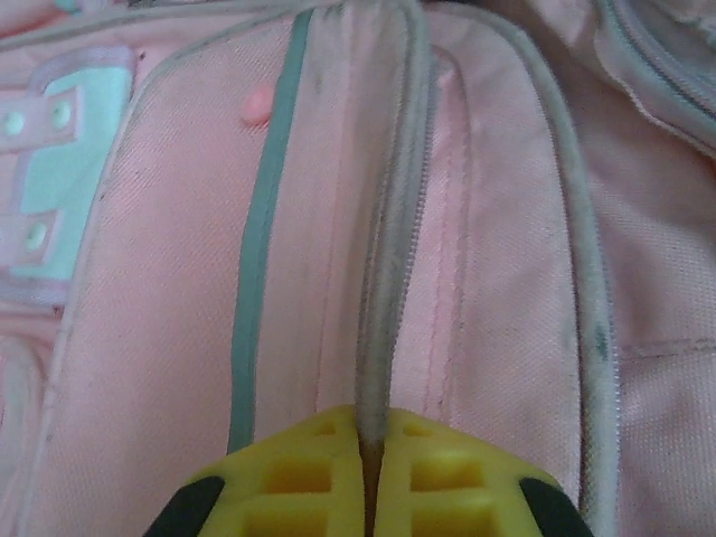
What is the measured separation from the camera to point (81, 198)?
185mm

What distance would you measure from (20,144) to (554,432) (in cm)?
25.4

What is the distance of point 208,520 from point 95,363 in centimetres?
12.8

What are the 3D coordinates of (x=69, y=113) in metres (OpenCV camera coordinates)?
(-0.130, -0.072, 0.199)

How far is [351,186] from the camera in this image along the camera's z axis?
128mm

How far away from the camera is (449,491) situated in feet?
0.200

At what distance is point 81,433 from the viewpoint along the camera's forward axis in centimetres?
15.1

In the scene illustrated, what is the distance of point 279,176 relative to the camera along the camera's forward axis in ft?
0.464

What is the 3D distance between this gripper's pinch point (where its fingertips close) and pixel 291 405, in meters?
0.034

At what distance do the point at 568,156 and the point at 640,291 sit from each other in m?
0.039

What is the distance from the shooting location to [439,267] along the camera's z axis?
0.121 metres

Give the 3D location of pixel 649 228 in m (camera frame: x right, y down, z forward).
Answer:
(0.074, -0.011, 0.111)

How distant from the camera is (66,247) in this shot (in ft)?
0.600

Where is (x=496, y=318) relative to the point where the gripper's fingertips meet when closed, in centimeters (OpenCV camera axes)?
(3.4, -2.2, 1.8)

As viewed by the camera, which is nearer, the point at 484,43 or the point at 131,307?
the point at 484,43

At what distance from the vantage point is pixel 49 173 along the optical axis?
0.198 meters

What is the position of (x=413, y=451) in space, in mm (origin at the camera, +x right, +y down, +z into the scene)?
(9, 30, 72)

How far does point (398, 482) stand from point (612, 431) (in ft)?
0.181

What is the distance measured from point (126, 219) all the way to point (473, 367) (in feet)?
0.457

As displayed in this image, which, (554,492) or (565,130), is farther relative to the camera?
(565,130)

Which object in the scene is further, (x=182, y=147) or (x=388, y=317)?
(x=182, y=147)

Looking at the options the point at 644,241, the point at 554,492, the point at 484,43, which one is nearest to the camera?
the point at 554,492

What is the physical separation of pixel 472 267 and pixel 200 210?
98mm

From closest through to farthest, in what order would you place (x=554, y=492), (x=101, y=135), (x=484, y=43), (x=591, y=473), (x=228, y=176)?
(x=554, y=492)
(x=591, y=473)
(x=484, y=43)
(x=228, y=176)
(x=101, y=135)

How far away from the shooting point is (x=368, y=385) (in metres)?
0.088

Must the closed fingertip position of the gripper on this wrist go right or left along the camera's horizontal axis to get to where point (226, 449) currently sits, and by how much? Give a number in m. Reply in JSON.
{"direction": "left", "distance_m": 0.041}

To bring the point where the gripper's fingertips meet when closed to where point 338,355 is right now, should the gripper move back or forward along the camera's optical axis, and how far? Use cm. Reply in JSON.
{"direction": "forward", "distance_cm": 2.5}
